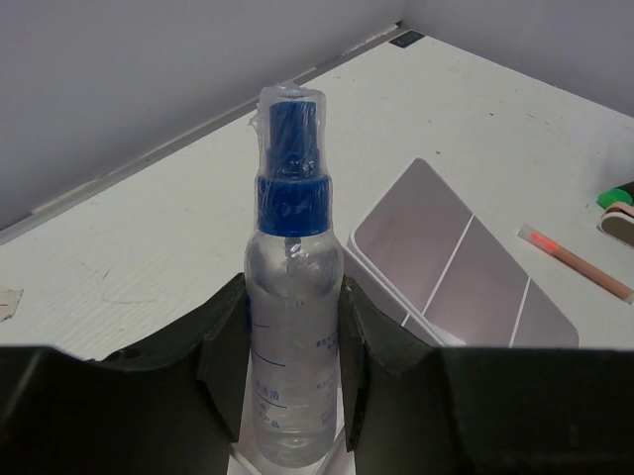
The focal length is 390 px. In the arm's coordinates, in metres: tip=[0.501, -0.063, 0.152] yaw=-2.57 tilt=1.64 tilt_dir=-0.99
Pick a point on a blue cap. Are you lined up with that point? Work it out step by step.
Blue cap: at (293, 183)
Where the gripper would land if lowered vertically: (295, 284)
Error right in the picture ≈ -0.006 m
Error up in the picture ≈ -0.002 m
Picture right, in the arm's axes = (cos(yaw), sin(yaw)) = (cos(-2.57), sin(-2.57)) = (-0.841, -0.541)
Picture up, in the arm's axes = (-sin(yaw), cos(yaw)) = (0.541, -0.841)
Move = error right × picture right + error up × picture up = -0.006 × (-0.841, -0.541) + (-0.002) × (0.541, -0.841) = (0.004, 0.005) m
Goal = tip + move = (0.501, -0.063) + (0.004, 0.005) = (0.505, -0.058) m
Length of the move = √(0.004² + 0.005²) = 0.006 m
Lined up (within 0.02 m)? 0.006 < 0.02, so yes
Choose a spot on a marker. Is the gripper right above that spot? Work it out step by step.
Marker: at (527, 233)
Where the gripper would land if lowered vertically: (295, 284)
Error right in the picture ≈ 0.257 m
Error up in the picture ≈ 0.196 m
Picture right, in the arm's axes = (cos(yaw), sin(yaw)) = (cos(-2.57), sin(-2.57)) = (-0.841, -0.541)
Picture up, in the arm's axes = (-sin(yaw), cos(yaw)) = (0.541, -0.841)
Move = error right × picture right + error up × picture up = 0.257 × (-0.841, -0.541) + 0.196 × (0.541, -0.841) = (-0.110, -0.304) m
Goal = tip + move = (0.501, -0.063) + (-0.110, -0.304) = (0.391, -0.367) m
Length of the move = √((-0.110)² + (-0.304)²) = 0.323 m
Lined up (within 0.02 m)? 0.323 ≥ 0.02, so no
